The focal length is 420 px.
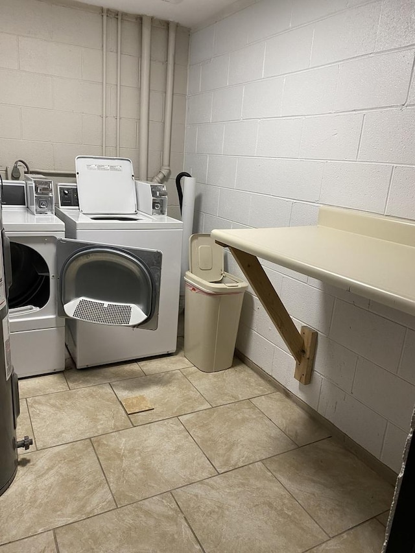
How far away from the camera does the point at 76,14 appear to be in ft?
9.98

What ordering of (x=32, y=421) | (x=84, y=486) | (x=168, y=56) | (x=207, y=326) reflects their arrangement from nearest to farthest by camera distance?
(x=84, y=486) → (x=32, y=421) → (x=207, y=326) → (x=168, y=56)

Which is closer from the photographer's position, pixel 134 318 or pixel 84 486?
pixel 84 486

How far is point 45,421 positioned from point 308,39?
242 cm

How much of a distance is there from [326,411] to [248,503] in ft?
2.40

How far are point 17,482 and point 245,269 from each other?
1352 mm

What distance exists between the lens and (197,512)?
1.70 metres

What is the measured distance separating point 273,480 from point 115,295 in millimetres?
1337

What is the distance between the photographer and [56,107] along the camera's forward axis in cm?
315

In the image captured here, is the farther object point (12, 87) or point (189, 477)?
point (12, 87)

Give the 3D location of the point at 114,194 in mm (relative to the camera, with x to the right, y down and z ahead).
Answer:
(-660, -584, 3004)

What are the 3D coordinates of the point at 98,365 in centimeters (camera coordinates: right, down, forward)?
(-71, 58, 277)

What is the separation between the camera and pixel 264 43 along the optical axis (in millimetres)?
2578

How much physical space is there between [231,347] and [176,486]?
114 cm

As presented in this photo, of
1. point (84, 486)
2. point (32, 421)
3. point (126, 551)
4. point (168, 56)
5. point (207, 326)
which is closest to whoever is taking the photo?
point (126, 551)

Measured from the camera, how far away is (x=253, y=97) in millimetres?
2709

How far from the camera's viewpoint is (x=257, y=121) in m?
2.68

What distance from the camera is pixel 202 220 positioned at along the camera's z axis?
3438 millimetres

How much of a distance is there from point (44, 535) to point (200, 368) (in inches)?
56.4

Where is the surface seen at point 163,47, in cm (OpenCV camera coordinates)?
(-35, -182, 336)

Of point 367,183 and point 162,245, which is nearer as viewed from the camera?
point 367,183

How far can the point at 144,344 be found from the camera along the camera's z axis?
287 cm

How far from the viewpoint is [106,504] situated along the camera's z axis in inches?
67.1
